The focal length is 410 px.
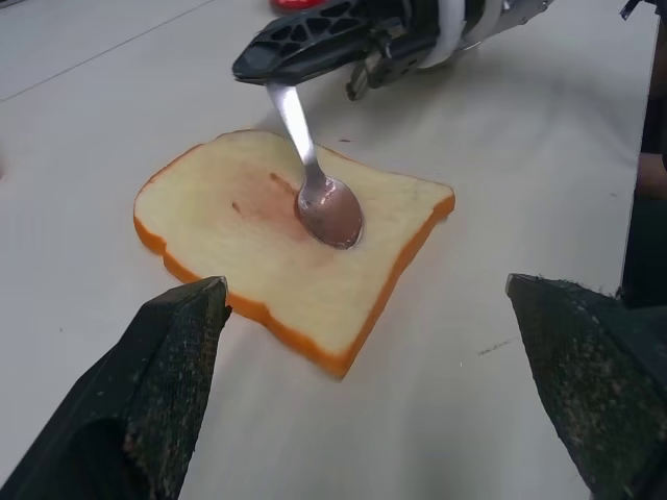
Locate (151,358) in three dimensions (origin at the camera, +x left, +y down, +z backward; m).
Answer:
(0.028, 0.016, -0.064)

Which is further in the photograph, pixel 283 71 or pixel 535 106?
pixel 535 106

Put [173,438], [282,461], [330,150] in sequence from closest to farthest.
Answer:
[173,438]
[282,461]
[330,150]

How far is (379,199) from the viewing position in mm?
206

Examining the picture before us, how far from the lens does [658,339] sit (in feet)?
0.21

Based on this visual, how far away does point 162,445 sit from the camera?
6.5 centimetres

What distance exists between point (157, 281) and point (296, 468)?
0.10m

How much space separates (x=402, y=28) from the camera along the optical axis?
19.5 cm

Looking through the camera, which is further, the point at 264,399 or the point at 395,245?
the point at 395,245

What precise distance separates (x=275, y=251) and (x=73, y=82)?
232 millimetres

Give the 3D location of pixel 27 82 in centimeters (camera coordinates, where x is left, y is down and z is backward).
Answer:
(21.8, -12.4, -29.2)

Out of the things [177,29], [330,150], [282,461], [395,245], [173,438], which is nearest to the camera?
[173,438]

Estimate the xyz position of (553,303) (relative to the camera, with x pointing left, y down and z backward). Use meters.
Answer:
(-0.045, 0.010, -0.082)

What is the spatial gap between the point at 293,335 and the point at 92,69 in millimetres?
281

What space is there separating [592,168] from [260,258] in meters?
0.20

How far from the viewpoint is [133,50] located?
1.080 feet

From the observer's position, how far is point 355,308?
16.5 centimetres

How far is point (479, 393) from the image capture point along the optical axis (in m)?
0.15

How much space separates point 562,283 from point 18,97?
1.139ft

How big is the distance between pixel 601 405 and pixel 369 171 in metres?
0.17

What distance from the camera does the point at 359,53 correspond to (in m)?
0.20

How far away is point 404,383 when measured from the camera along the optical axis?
6.08 inches

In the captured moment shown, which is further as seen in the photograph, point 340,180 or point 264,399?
point 340,180
